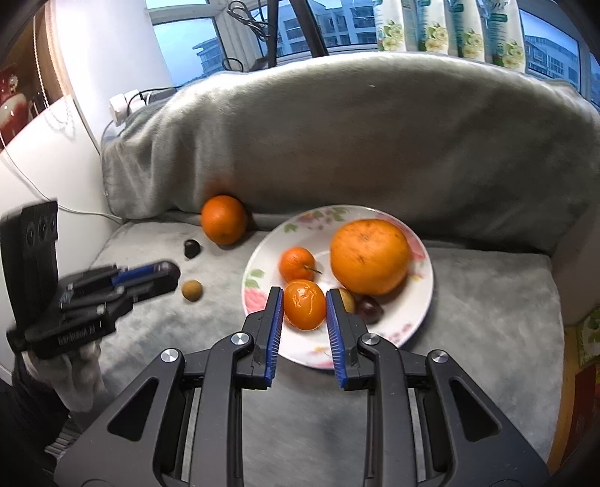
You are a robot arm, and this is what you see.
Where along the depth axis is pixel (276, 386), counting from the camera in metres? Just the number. 0.169
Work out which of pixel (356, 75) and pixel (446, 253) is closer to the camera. pixel (356, 75)
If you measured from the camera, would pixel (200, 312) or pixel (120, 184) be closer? pixel (200, 312)
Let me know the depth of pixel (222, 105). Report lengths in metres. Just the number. 0.198
